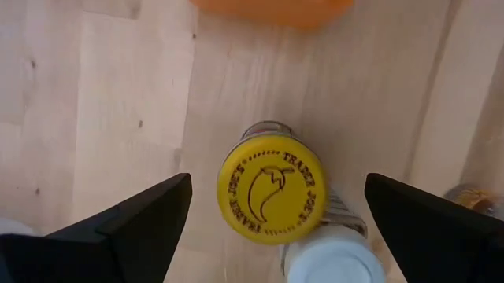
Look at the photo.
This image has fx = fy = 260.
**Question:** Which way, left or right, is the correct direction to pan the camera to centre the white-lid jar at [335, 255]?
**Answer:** Right.

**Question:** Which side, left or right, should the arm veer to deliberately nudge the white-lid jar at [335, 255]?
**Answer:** Right.

